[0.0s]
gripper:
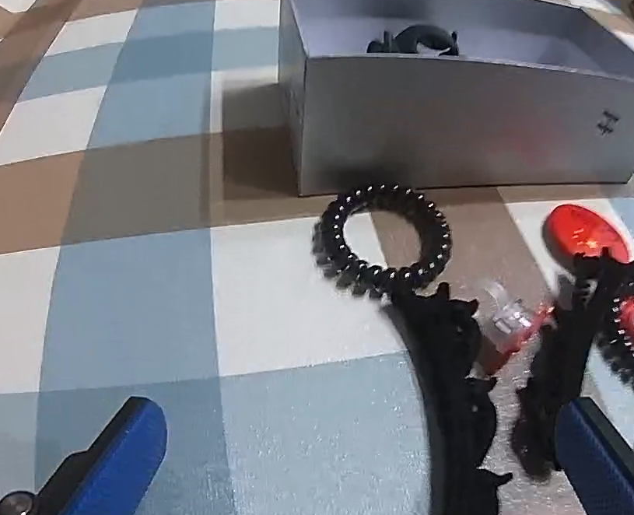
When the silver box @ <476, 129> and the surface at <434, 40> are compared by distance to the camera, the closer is the silver box @ <476, 129>.
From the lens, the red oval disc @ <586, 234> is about 18.3 centimetres away.
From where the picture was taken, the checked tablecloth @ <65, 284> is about 16.3 centimetres away.
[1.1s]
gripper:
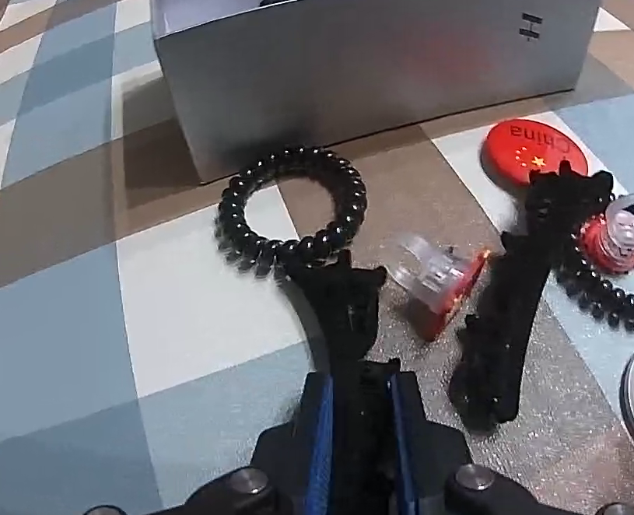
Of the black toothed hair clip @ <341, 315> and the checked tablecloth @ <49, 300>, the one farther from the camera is the checked tablecloth.
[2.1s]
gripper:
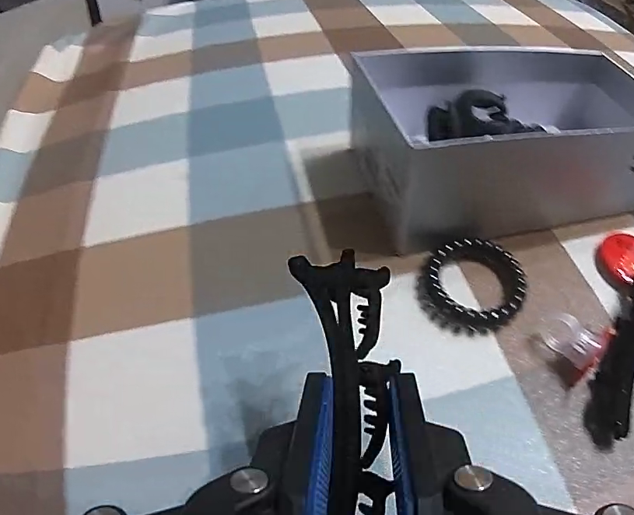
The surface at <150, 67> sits 39.7 centimetres from the camera.
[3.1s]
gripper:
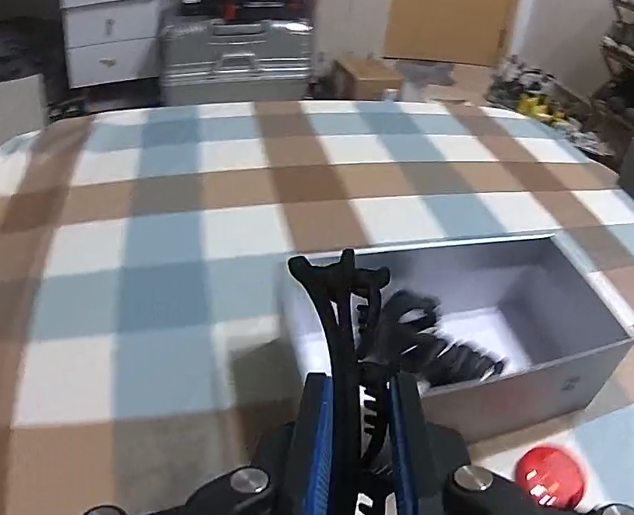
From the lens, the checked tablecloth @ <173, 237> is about 35.8 centimetres away.
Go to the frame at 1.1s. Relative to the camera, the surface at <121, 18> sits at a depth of 28.8 centimetres.
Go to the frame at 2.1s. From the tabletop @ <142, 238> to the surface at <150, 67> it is 22.8 centimetres.
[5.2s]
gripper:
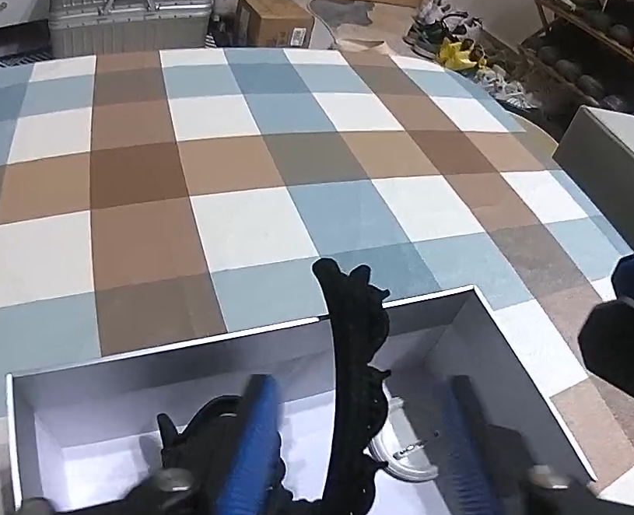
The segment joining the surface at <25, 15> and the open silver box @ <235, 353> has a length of 159.2 centimetres.
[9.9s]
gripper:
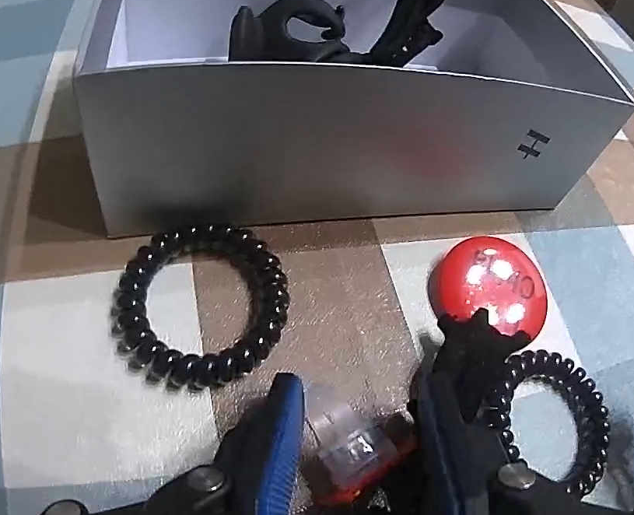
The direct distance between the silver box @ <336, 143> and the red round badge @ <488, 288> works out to 7.0 centimetres.
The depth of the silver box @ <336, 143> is 13.2 centimetres.
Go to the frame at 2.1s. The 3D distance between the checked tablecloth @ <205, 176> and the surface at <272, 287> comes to 9.9 centimetres.
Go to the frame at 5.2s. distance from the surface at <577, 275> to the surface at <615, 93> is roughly 128.8 centimetres
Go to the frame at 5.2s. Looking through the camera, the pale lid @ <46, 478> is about 13.5 centimetres away.
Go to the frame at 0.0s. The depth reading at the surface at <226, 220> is 18.7 centimetres.
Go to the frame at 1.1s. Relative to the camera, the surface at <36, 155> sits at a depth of 20.5 centimetres.
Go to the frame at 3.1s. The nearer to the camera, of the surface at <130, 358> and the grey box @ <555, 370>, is the grey box @ <555, 370>.
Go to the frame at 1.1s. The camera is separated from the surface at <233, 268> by 15.5 centimetres.
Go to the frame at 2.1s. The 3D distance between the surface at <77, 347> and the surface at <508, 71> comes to 28.9 centimetres.
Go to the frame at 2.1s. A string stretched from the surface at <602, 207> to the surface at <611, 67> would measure 10.7 centimetres.
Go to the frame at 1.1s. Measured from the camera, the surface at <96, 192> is 18.4 centimetres away.
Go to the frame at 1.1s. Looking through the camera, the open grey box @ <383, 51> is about 15.6 centimetres away.
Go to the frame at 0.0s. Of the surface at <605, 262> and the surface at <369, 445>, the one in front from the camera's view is the surface at <369, 445>.
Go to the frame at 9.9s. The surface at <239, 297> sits 14.3 centimetres from the camera.
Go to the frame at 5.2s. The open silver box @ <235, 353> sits 16.2 centimetres from the camera.
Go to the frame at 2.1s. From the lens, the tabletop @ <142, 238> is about 24.8 centimetres away.
